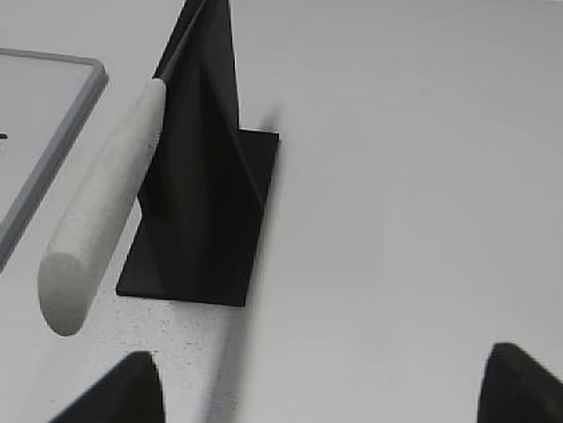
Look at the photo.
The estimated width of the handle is 2.3 cm.
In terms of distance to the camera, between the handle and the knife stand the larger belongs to the knife stand.
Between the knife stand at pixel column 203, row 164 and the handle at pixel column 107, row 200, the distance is 13.6 cm.
